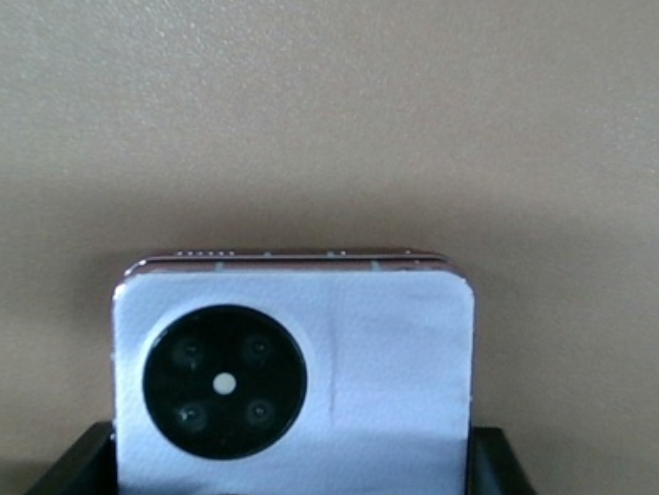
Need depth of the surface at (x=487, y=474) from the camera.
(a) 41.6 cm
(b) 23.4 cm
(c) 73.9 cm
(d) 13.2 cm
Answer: d
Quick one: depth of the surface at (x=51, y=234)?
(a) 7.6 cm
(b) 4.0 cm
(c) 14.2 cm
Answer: c
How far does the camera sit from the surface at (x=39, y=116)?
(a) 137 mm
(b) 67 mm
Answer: a
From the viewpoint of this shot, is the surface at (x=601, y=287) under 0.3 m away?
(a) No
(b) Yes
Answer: b
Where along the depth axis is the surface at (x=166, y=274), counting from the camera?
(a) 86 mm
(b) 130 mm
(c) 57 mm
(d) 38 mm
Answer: b
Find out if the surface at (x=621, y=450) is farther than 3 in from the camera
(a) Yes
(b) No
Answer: a
